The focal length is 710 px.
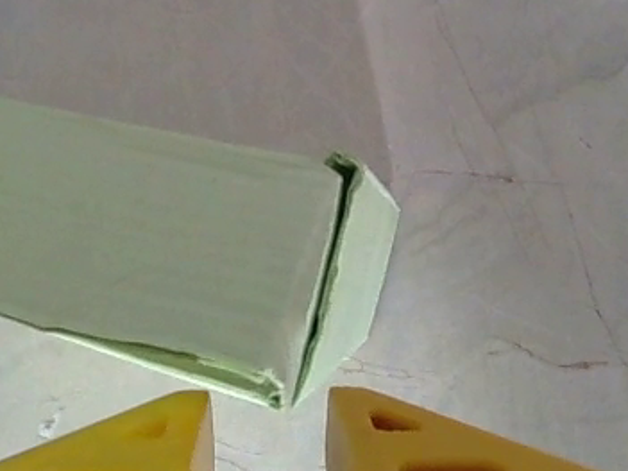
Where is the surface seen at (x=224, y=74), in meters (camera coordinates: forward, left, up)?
(0.221, 0.029, 0.052)

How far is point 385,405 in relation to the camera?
0.287ft

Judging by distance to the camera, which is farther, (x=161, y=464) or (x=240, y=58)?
(x=240, y=58)

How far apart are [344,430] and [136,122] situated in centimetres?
16.7

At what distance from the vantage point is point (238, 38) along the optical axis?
22.1 cm

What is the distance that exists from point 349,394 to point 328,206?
3.0cm

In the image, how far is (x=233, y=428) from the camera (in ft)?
0.703

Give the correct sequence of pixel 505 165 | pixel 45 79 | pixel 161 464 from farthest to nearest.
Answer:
1. pixel 45 79
2. pixel 505 165
3. pixel 161 464

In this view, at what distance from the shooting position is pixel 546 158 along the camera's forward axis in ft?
0.672

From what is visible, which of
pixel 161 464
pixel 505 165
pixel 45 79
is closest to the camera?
pixel 161 464

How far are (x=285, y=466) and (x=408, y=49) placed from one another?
129 mm

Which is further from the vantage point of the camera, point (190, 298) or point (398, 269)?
point (398, 269)

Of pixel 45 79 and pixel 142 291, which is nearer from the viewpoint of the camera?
pixel 142 291

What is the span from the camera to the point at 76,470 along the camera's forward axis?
0.237 feet

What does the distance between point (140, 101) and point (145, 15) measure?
30 mm

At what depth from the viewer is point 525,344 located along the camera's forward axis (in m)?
0.203

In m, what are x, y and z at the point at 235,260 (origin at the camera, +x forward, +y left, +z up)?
(0.104, 0.012, -0.004)

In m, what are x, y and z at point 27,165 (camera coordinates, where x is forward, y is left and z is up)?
(0.116, 0.049, 0.012)

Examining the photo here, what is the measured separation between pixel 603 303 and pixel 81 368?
0.512 feet

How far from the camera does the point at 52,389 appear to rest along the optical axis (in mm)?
224

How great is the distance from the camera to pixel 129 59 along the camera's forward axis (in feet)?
0.743

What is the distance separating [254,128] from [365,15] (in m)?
0.049

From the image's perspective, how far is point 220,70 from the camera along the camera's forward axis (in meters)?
0.221
